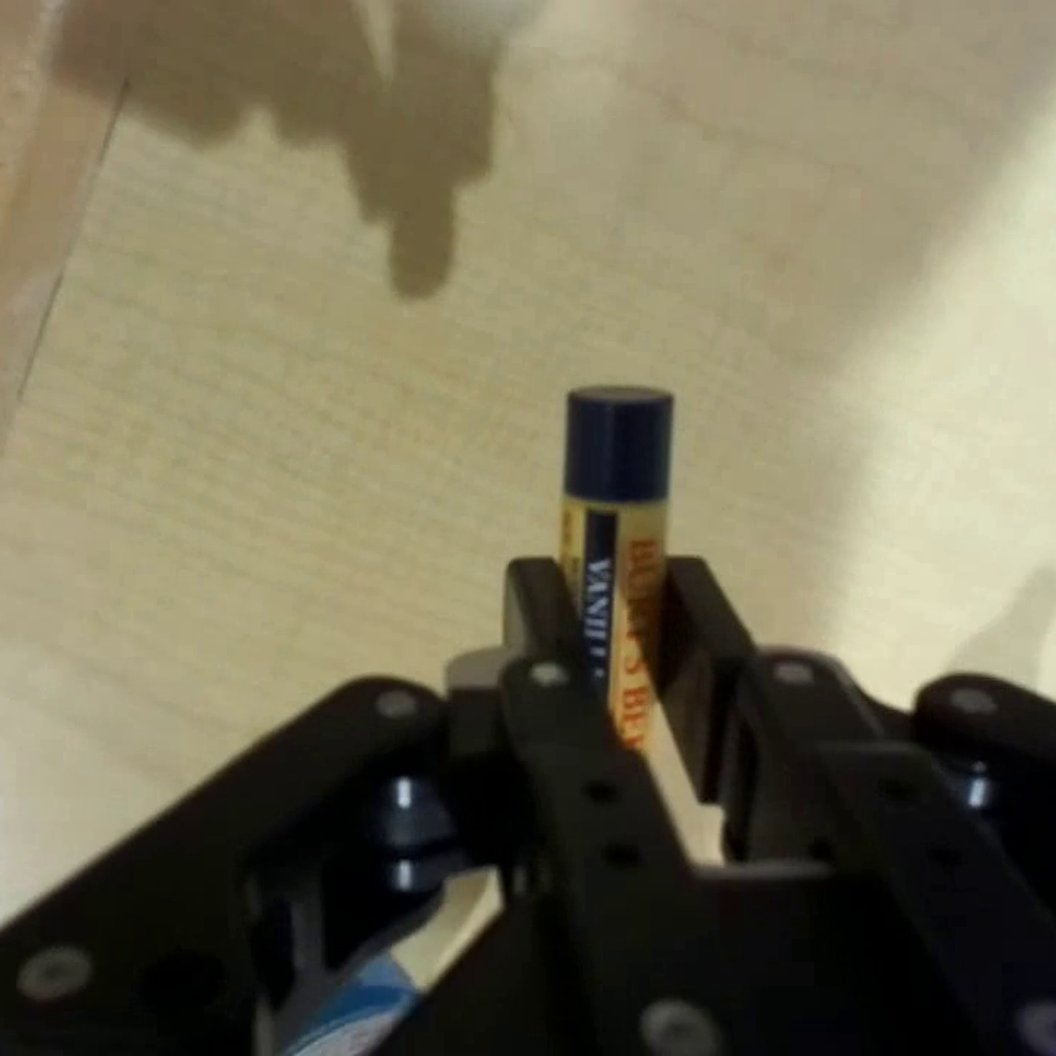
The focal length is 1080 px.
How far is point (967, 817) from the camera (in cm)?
9.5
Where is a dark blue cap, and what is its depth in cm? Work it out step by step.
Pixel: (621, 415)
Edges: (616, 502), (621, 386)
Apparent size = √((621 − 616)² + (502 − 386)²) = 116 px
Real size ≈ 1.6 cm
Distance from the camera = focal length × real size / apparent size = 1080 × 1.6 / 116 = 14.9 cm
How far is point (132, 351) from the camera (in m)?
0.223
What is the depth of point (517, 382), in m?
0.270
